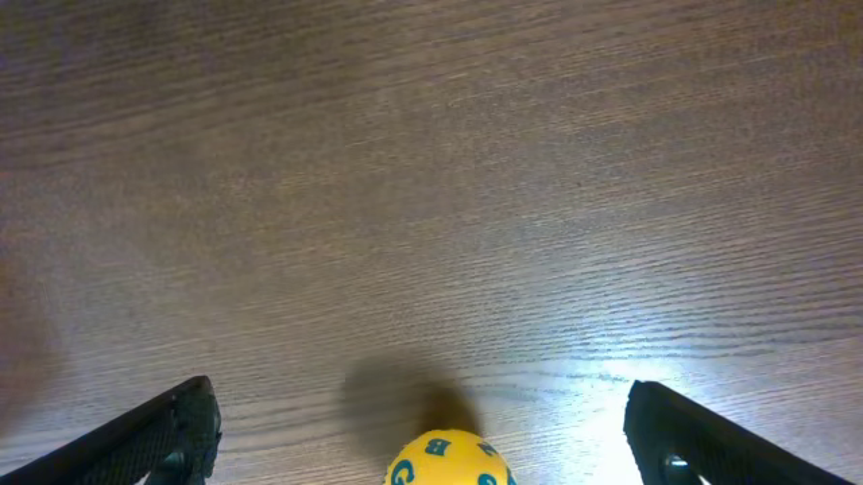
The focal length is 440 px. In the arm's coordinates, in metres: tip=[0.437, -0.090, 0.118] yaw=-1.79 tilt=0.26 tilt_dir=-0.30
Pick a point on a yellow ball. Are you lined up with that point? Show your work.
Yellow ball: pixel (449, 462)
Spot straight below the gripper: (423, 267)
Gap right in the image ~ 0.011 m
Gap up in the image ~ -0.077 m
Image right, in the arm's axes = (cos(yaw), sin(yaw)) = (cos(-1.79), sin(-1.79)) = (-0.217, -0.976)
Image up, in the arm's axes = (-sin(yaw), cos(yaw)) = (0.976, -0.217)
Move = gap right * image right + gap up * image up = 0.011 * (-0.217, -0.976) + (-0.077) * (0.976, -0.217) = (-0.078, 0.006) m
Target = tip + move = (0.437, -0.090) + (-0.078, 0.006) = (0.359, -0.084) m
Length of the move = sqrt((-0.078)**2 + 0.006**2) = 0.078 m
Lined up (within 0.02 m)? 0.078 >= 0.02, so no
